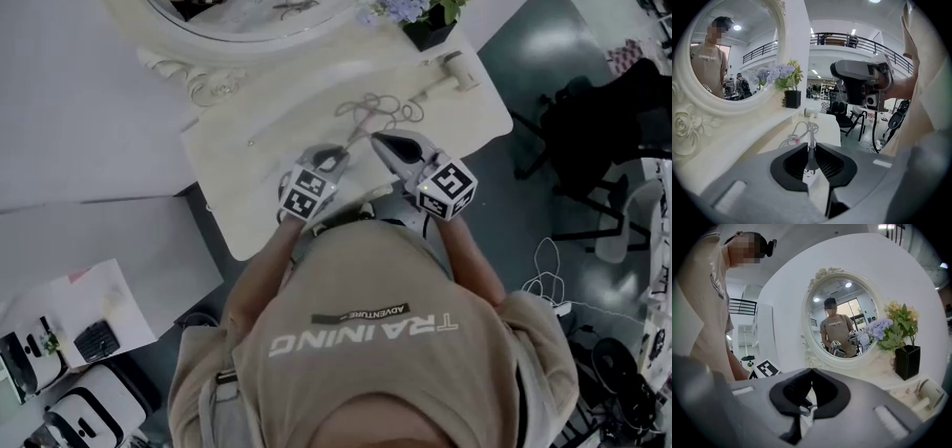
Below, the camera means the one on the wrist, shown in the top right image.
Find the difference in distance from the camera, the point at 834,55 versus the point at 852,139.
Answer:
0.81 meters
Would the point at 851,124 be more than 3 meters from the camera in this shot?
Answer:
Nope
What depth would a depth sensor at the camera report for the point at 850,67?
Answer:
0.09 meters
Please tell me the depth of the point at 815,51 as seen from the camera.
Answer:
2.36 meters
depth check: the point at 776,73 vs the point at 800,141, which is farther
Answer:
The point at 800,141
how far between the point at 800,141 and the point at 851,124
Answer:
1.28 meters
